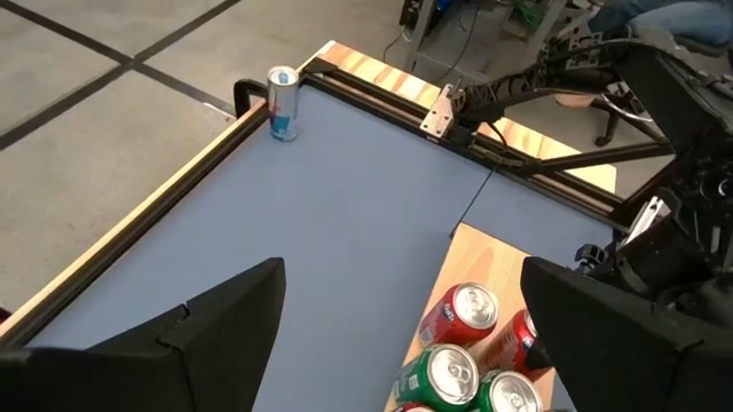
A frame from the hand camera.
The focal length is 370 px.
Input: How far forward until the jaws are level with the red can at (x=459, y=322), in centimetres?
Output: 23.7 centimetres
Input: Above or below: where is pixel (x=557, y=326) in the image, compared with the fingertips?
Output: below
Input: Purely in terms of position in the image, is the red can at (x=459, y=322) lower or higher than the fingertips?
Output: lower
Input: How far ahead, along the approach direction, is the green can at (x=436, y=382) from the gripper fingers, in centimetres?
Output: 17.8 centimetres
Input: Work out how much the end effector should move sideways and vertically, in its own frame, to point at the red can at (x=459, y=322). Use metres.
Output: 0.086 metres right, 0.194 metres down
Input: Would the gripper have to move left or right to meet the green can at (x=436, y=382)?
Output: right
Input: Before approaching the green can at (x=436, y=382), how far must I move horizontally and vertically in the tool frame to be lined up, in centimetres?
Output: 5.3 centimetres right, 22.0 centimetres down
